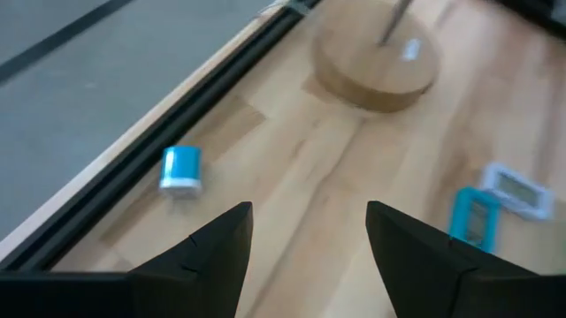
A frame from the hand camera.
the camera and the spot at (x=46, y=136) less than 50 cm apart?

no

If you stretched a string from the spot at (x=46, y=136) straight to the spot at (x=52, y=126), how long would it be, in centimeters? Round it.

4 cm

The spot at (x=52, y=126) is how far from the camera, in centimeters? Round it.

102 cm

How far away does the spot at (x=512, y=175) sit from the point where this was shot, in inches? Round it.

11 in

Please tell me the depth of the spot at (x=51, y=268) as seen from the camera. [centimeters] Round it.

20 cm

